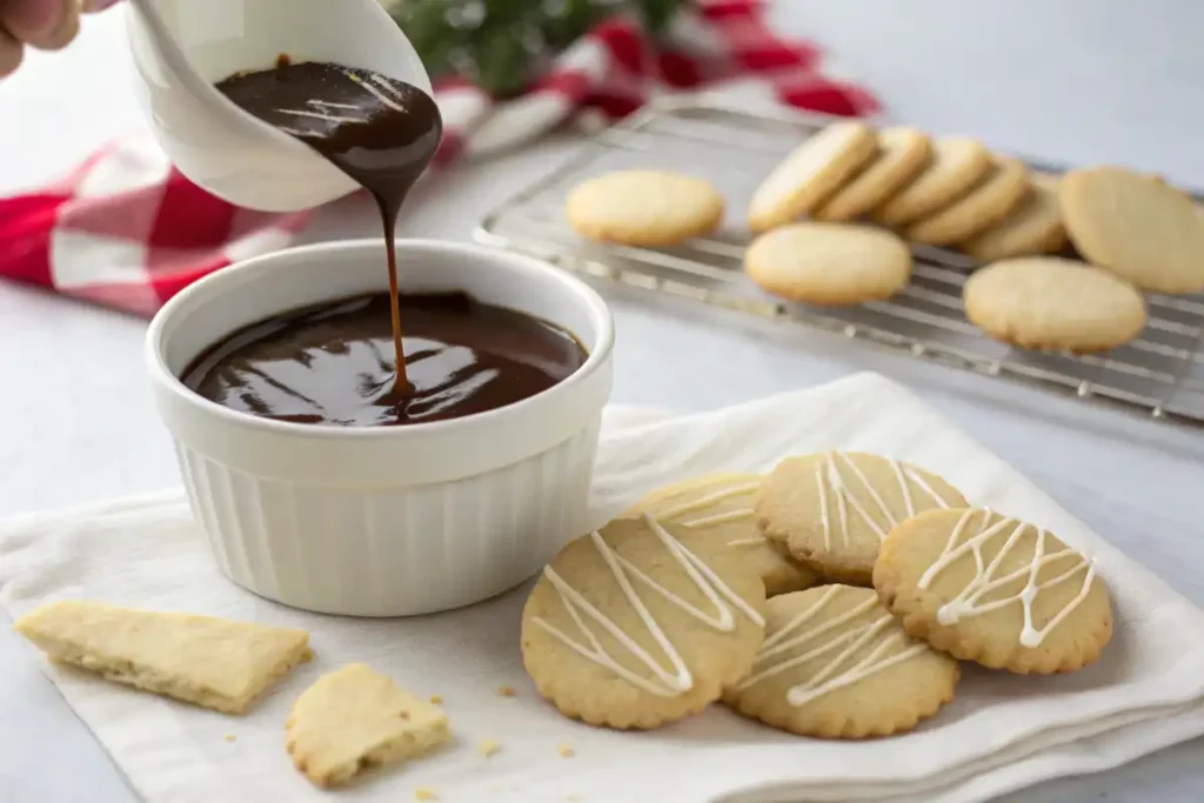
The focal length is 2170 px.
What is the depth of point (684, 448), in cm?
54.6
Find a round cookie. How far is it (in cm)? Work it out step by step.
Pixel: (642, 624)
Endpoints: (523, 654), (762, 594)
Apparent size = sqrt((762 - 523)^2 + (654 - 594)^2) = 246 px
Actual size: about 5.1 cm
Distance = focal length * actual size / apparent size = 2170 * 5.1 / 246 = 45.0 cm
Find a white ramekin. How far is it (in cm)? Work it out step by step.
Pixel: (385, 474)
Endpoints: (174, 439), (594, 449)
Apparent size = sqrt((594 - 174)^2 + (449 - 439)^2) = 420 px
Actual size: about 9.1 cm
Distance = focal length * actual size / apparent size = 2170 * 9.1 / 420 = 47.0 cm
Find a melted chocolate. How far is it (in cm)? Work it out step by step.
Pixel: (363, 372)
Endpoints: (184, 375), (584, 350)
Apparent size = sqrt((584 - 184)^2 + (375 - 350)^2) = 401 px
Actual size: about 9.2 cm
Distance = focal length * actual size / apparent size = 2170 * 9.2 / 401 = 49.8 cm
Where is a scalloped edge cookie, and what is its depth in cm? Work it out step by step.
Pixel: (972, 583)
Endpoints: (882, 551), (1110, 631)
Apparent size = sqrt((1110 - 882)^2 + (631 - 551)^2) = 242 px
Actual size: about 5.1 cm
Distance = focal length * actual size / apparent size = 2170 * 5.1 / 242 = 45.7 cm
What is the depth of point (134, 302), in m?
0.644
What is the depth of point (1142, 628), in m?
0.472
